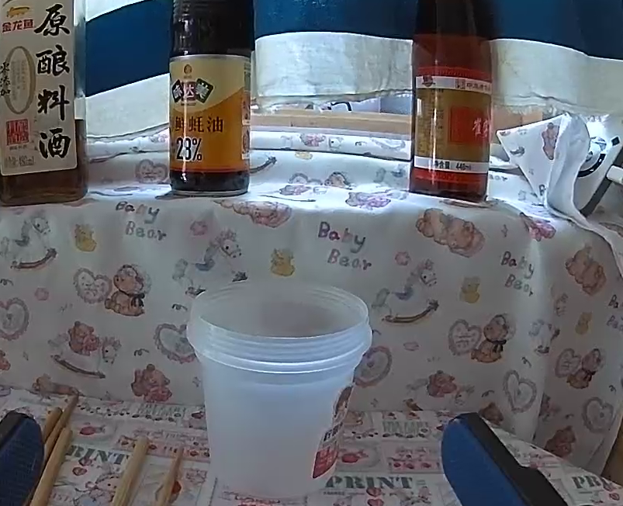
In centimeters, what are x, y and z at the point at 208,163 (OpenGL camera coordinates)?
(-7.0, 6.3, -32.0)

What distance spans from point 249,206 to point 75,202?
0.13m

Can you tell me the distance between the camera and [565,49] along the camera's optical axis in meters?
0.30

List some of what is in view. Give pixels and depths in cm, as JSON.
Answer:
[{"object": "translucent plastic cup", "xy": [280, 384], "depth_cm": 21.5}]

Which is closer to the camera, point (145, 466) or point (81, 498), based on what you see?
point (81, 498)

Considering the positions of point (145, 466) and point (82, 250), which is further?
point (82, 250)

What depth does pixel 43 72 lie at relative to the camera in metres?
0.28

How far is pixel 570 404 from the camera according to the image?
0.35m

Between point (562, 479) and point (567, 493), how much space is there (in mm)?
16

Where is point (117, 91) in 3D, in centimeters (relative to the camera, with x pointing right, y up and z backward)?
(-15.3, 13.4, -34.7)

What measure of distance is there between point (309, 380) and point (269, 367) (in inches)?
0.81

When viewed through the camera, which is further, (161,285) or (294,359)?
(161,285)

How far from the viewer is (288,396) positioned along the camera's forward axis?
0.716 feet

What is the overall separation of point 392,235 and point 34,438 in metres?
0.25

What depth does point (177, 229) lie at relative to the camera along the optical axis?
0.29 m

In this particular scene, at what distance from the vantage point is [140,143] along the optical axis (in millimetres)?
388

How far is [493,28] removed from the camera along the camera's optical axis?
0.32 metres

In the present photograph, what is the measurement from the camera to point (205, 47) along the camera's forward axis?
29.9cm
